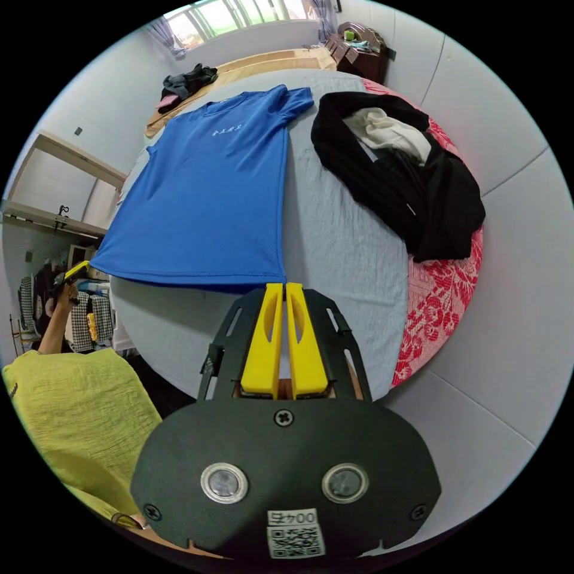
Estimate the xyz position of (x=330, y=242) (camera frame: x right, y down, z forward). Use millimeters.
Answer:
(84, -96, 306)

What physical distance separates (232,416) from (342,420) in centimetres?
3.6

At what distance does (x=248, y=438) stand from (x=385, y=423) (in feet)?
0.149

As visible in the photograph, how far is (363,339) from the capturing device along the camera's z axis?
27.6cm

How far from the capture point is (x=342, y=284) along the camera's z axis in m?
0.291

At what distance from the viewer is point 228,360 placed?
0.221ft

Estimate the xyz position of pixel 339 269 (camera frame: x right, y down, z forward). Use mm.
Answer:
(98, -41, 300)

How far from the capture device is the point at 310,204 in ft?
1.040

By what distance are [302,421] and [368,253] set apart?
0.340 m

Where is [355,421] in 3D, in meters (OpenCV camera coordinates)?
(0.022, 0.042, 0.042)

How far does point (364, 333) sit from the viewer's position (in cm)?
27.9

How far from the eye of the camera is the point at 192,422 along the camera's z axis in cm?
4.0

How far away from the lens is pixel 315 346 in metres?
0.075

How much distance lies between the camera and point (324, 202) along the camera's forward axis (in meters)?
0.319

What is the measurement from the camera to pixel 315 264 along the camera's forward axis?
29.6 cm

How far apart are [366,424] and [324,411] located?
15 mm

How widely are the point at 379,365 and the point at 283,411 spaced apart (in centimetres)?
29.4
